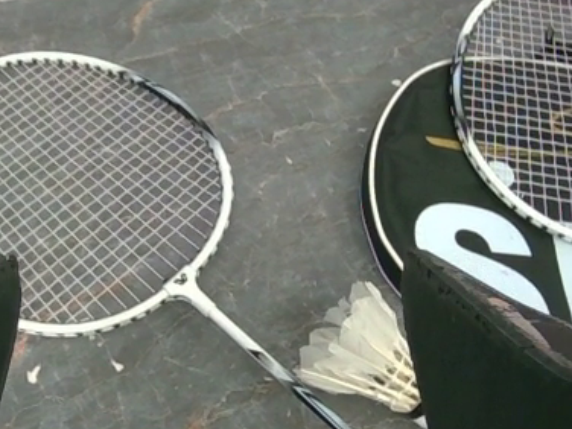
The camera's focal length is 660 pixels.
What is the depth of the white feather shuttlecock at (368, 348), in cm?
33.7
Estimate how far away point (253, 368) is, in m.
0.37
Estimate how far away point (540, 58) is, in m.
0.48
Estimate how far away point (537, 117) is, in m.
0.45
